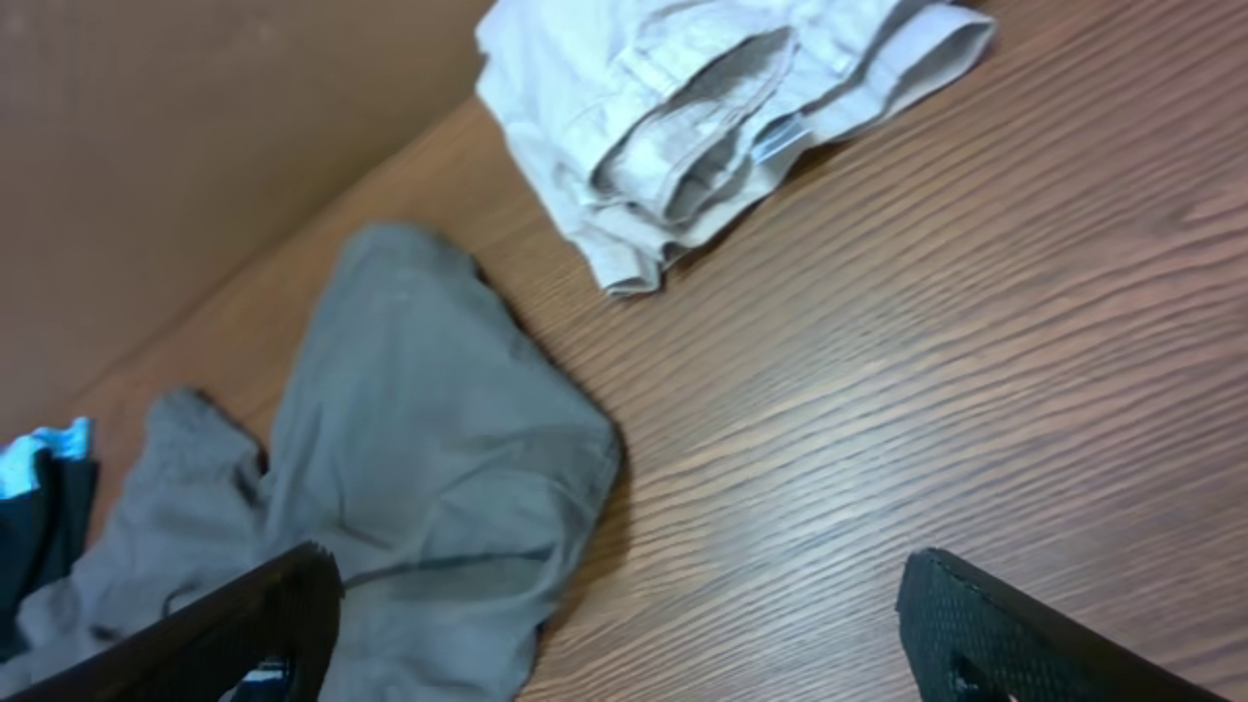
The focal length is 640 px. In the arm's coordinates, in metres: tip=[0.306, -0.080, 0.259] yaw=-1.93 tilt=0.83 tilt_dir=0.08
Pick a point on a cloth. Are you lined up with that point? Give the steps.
Cloth: at (443, 465)
Spot straight below the gripper: (839, 554)
Error right in the image ≈ -0.266 m
Error up in the image ≈ 0.058 m
Image right, in the arm's axes = (cos(yaw), sin(yaw)) = (cos(-1.93), sin(-1.93)) = (-0.352, -0.936)
Image up, in the arm's axes = (-sin(yaw), cos(yaw)) = (0.936, -0.352)
Move = error right · image right + error up · image up = -0.266 · (-0.352, -0.936) + 0.058 · (0.936, -0.352) = (0.148, 0.229) m
Goal = tip + move = (0.306, -0.080) + (0.148, 0.229) = (0.454, 0.149) m
Length of the move = √(0.148² + 0.229²) = 0.273 m
Lined up (within 0.02 m)? 0.273 ≥ 0.02, so no
